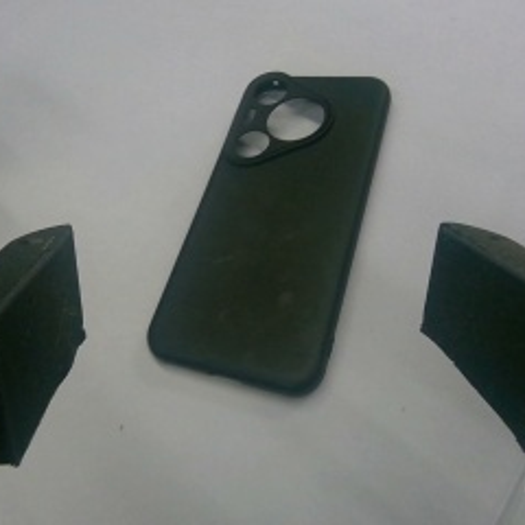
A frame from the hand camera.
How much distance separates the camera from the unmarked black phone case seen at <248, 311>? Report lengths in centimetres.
Approximately 19.7cm.
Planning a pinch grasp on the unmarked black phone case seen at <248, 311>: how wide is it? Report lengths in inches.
2.9in or so.
